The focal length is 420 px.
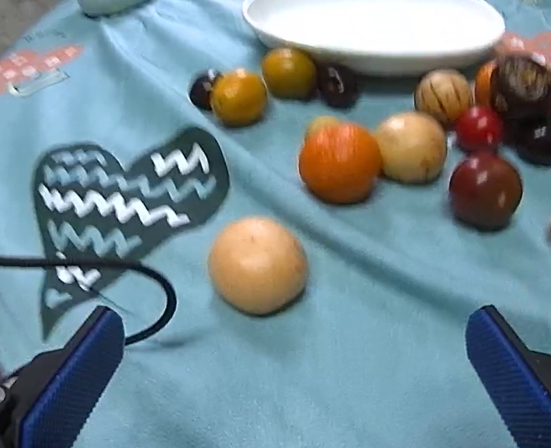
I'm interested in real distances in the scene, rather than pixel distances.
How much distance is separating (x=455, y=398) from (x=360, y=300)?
0.062 metres

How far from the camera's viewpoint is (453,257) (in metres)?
0.190

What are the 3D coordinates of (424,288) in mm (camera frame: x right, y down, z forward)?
(64, 29, 174)

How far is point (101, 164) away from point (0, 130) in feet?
0.506

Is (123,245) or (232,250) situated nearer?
(232,250)

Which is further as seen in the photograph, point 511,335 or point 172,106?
point 172,106

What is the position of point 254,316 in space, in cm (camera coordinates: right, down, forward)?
(-1.0, 4.1, 18.4)

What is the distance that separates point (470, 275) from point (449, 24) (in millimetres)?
328

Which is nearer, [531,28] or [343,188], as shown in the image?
[343,188]

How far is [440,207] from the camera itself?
217 mm

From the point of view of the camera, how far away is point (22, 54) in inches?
17.80

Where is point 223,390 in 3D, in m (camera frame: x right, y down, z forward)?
(-0.021, 0.067, 0.159)

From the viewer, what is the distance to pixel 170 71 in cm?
36.0

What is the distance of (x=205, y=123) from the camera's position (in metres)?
0.275

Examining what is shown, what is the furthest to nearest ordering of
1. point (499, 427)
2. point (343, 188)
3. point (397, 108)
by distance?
1. point (397, 108)
2. point (343, 188)
3. point (499, 427)

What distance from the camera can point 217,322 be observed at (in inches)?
7.21

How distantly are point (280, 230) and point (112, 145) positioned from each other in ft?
0.558

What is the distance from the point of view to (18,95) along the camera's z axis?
0.366m

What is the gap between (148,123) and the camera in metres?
0.302

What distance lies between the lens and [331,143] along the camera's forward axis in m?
0.215

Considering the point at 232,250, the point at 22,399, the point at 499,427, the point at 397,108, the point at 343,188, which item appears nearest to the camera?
the point at 22,399

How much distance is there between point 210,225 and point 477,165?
143 mm

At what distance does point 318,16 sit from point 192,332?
36.6cm
